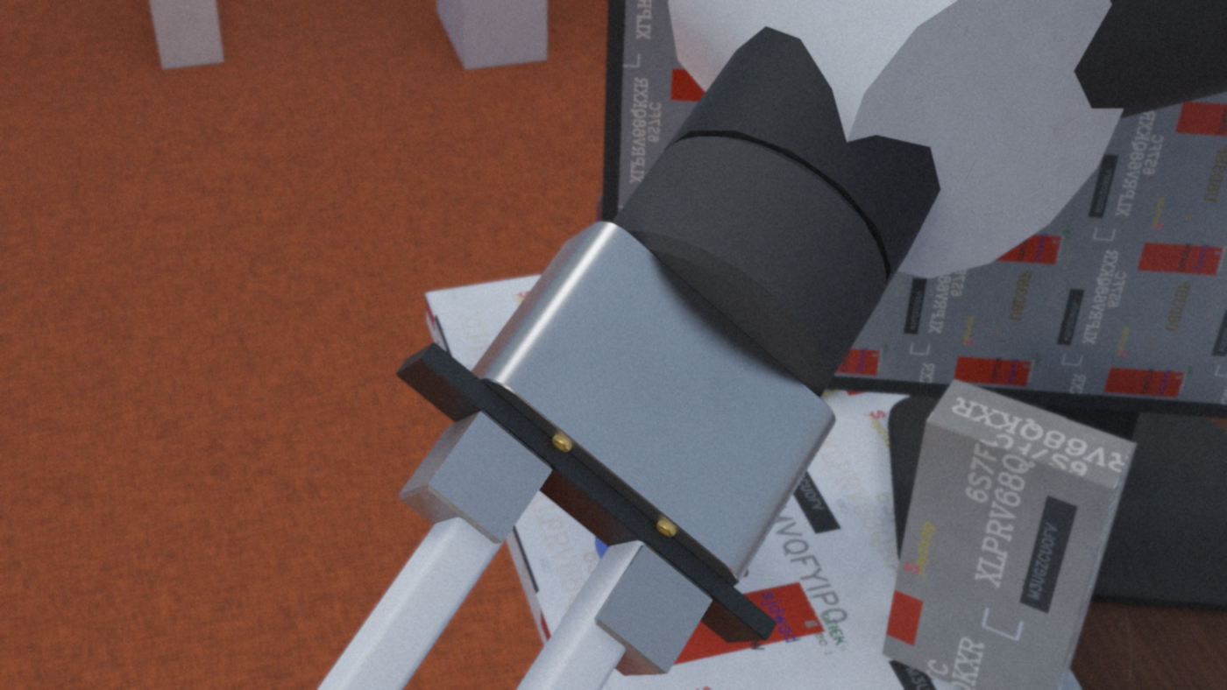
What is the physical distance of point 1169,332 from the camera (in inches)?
36.31

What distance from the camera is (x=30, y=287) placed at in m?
2.697

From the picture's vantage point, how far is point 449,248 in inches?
111.04

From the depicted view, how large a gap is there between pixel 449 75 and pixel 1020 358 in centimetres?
248.7

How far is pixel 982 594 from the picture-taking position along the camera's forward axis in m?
0.850

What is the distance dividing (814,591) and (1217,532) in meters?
0.249

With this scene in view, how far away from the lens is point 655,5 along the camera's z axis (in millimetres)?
825

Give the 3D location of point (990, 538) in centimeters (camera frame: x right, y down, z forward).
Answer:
(19.0, 9.8, 82.6)

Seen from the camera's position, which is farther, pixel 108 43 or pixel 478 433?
pixel 108 43

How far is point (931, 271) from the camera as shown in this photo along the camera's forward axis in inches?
18.28

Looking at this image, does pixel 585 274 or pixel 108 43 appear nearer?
pixel 585 274

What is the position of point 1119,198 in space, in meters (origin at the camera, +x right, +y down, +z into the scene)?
(0.269, -0.078, 0.872)

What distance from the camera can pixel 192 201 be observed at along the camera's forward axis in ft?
9.554

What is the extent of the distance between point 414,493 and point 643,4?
1.592 feet

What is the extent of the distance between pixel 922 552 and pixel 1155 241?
213 mm

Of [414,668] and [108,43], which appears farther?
[108,43]

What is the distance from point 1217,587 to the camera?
3.099 feet

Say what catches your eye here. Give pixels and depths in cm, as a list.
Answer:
- box (1003, 542): 82.3 cm
